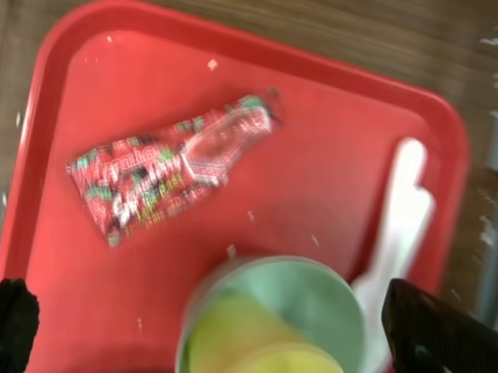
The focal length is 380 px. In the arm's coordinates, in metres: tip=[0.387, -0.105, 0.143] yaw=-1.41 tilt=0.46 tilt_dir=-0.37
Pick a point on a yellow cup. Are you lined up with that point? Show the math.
Yellow cup: at (245, 342)
Spot straight below the gripper: (155, 209)
Gap right in the picture ≈ 0.037 m
Gap up in the picture ≈ -0.056 m
Picture right, in the arm's axes = (cos(yaw), sin(yaw)) = (cos(-1.41), sin(-1.41)) = (0.160, -0.987)
Picture up, in the arm's axes = (-sin(yaw), cos(yaw)) = (0.987, 0.160)
Move = gap right × picture right + gap up × picture up = 0.037 × (0.160, -0.987) + (-0.056) × (0.987, 0.160) = (-0.049, -0.045) m
Goal = tip + move = (0.387, -0.105) + (-0.049, -0.045) = (0.338, -0.150) m
Length of the move = √((-0.049)² + (-0.045)²) = 0.067 m
Lined up (within 0.02 m)? 0.067 ≥ 0.02, so no
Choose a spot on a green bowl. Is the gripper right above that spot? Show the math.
Green bowl: at (301, 291)
Spot straight below the gripper: (155, 209)
Gap right in the picture ≈ 0.087 m
Gap up in the picture ≈ -0.052 m
Picture right, in the arm's axes = (cos(yaw), sin(yaw)) = (cos(-1.41), sin(-1.41)) = (0.160, -0.987)
Picture up, in the arm's axes = (-sin(yaw), cos(yaw)) = (0.987, 0.160)
Move = gap right × picture right + gap up × picture up = 0.087 × (0.160, -0.987) + (-0.052) × (0.987, 0.160) = (-0.037, -0.094) m
Goal = tip + move = (0.387, -0.105) + (-0.037, -0.094) = (0.350, -0.199) m
Length of the move = √((-0.037)² + (-0.094)²) = 0.101 m
Lined up (within 0.02 m)? 0.101 ≥ 0.02, so no
